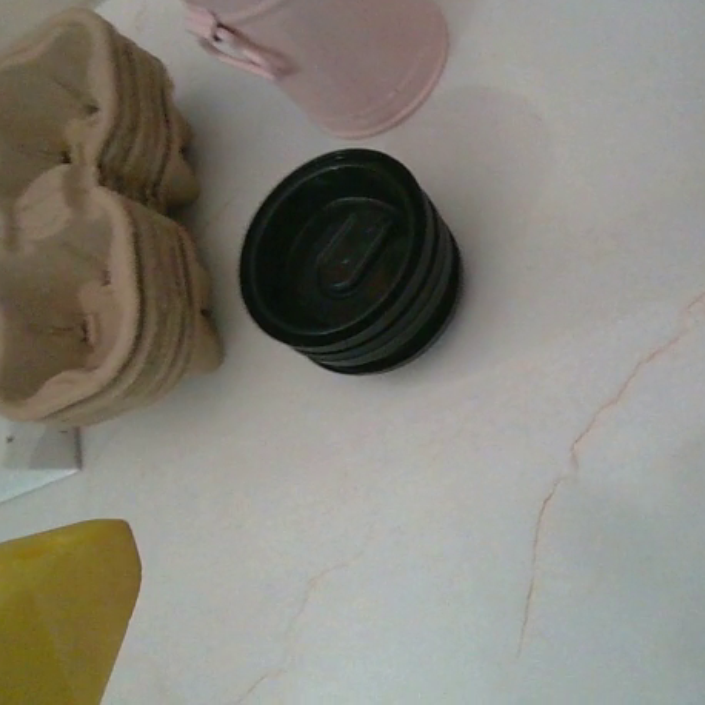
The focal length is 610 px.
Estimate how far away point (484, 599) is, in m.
0.256
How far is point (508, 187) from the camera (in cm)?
28.8
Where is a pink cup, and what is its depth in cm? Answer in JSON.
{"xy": [356, 43], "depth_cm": 27.1}
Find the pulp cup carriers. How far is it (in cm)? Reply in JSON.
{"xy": [76, 273], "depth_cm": 32.0}
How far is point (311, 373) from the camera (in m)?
0.312
